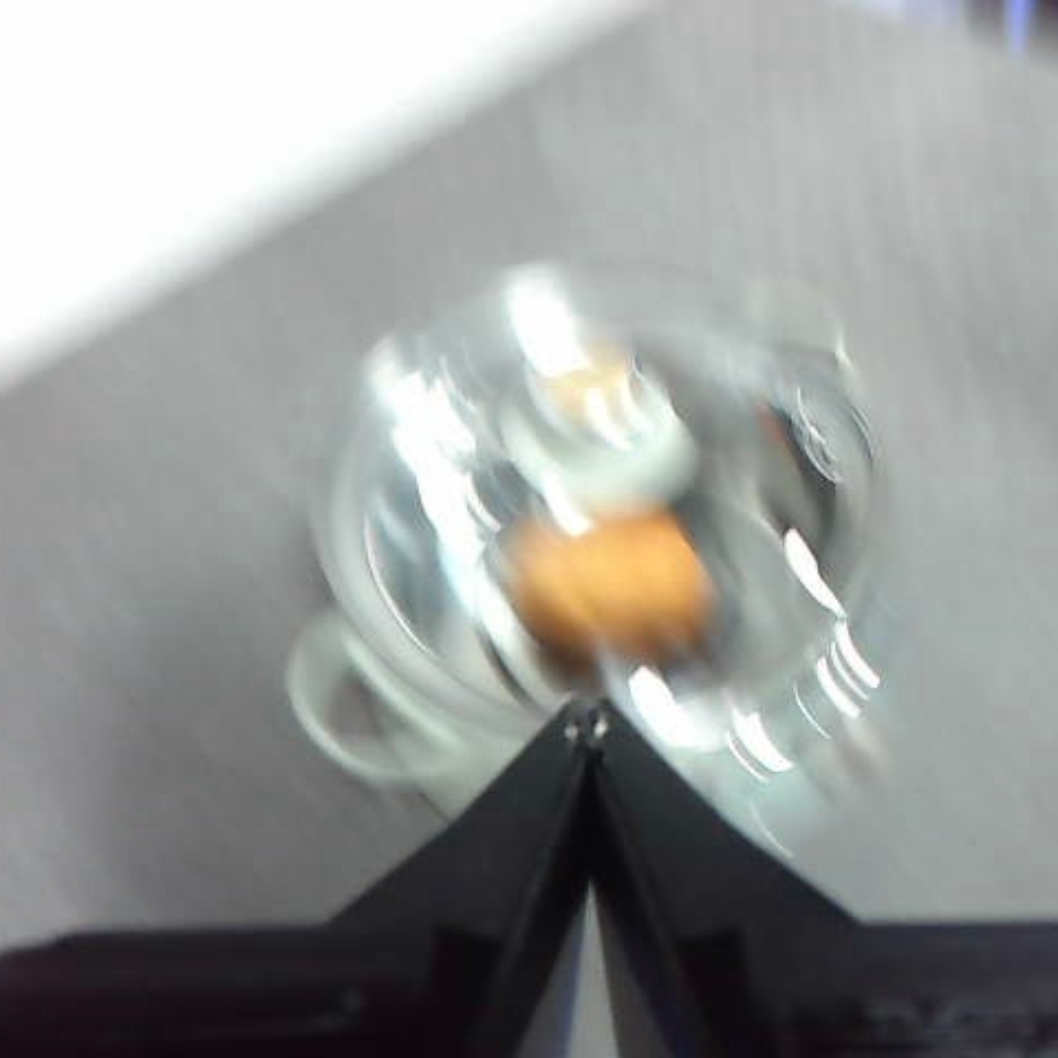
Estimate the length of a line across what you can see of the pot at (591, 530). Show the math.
Real size ≈ 22.9 cm
Edges: (314, 538), (878, 538)
Apparent size = 878 − 314 = 564 px
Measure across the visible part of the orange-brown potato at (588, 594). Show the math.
Real size ≈ 9.2 cm
Edges: (513, 604), (710, 578)
Apparent size = √((710 − 513)² + (604 − 578)²) = 199 px
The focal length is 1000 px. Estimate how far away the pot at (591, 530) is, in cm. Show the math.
Depth = focal length × real size / apparent size = 1000 × 22.9 / 564 = 40.6 cm
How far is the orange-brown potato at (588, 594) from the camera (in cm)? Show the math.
Depth = focal length × real size / apparent size = 1000 × 9.2 / 199 = 46.2 cm
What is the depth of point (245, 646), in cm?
55.0
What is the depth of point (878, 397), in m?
0.625
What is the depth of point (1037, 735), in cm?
49.1
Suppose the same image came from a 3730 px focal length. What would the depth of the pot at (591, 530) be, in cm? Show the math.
Depth = focal length × real size / apparent size = 3730 × 22.9 / 564 = 151.4 cm
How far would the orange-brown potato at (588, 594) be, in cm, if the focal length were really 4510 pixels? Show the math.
Depth = focal length × real size / apparent size = 4510 × 9.2 / 199 = 208.5 cm
